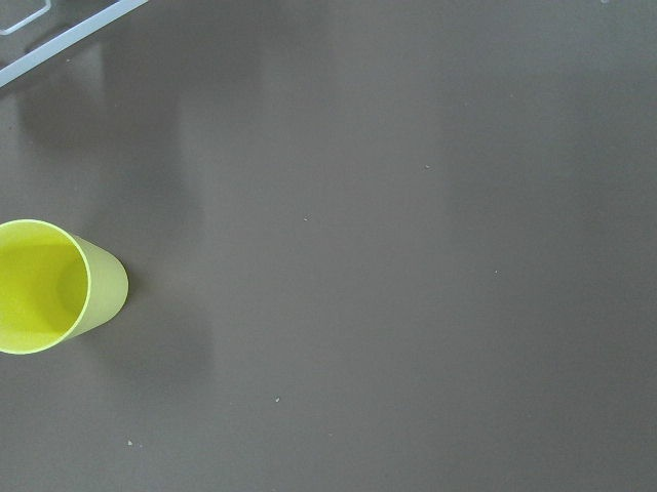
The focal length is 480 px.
Give a pixel on the yellow cup, and its distance along the optical axis in millimetres. Answer: (51, 284), 334 millimetres
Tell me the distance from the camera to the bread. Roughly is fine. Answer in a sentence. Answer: This photo doesn't show any bread.
i need the depth for the spot at (20, 201)
Roughly is fine. Answer in a sentence. Answer: The spot at (20, 201) lies at roughly 354 millimetres from the camera.
